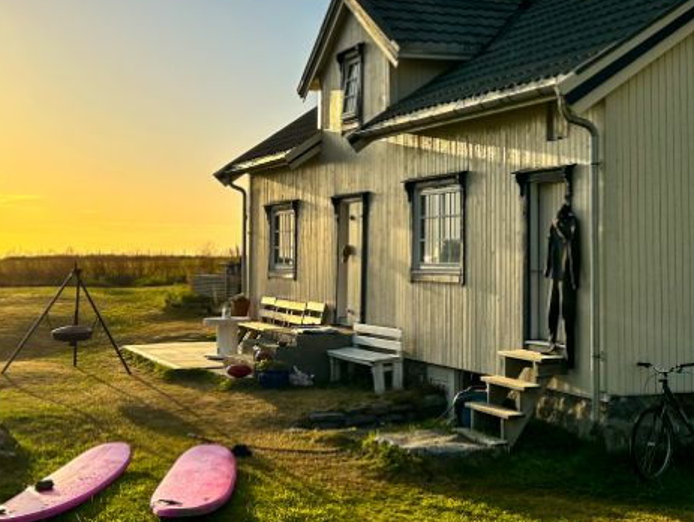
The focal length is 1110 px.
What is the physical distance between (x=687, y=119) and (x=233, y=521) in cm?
621

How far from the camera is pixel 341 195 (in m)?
18.9

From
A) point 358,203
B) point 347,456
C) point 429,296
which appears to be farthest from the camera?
point 358,203

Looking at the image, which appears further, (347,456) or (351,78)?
(351,78)

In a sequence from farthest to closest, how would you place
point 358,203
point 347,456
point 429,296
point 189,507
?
point 358,203 > point 429,296 > point 347,456 > point 189,507

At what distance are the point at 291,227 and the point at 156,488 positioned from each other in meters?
11.8

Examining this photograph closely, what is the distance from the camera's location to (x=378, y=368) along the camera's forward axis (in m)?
15.9

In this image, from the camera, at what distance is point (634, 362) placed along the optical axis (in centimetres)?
1130

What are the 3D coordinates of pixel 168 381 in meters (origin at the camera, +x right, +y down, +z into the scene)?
(-2.79, 1.89, 18.41)

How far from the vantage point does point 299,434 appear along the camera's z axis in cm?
1336

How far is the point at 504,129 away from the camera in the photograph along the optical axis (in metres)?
13.2

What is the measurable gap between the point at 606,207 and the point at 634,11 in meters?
2.88

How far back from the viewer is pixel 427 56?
17.2 m

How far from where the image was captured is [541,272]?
41.6 ft

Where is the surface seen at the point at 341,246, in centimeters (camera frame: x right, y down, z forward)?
(-9, -25, 1920)

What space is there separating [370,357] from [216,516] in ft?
22.5

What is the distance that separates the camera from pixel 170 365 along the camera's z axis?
19.1 metres

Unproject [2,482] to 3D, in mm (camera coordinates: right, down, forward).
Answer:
(-3232, 2067, 11262)

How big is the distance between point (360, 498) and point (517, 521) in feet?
5.16

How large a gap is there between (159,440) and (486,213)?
4.65 meters

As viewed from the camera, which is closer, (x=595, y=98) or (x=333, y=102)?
(x=595, y=98)

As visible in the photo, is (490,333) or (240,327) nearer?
(490,333)

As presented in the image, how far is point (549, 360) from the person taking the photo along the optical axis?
38.6 feet
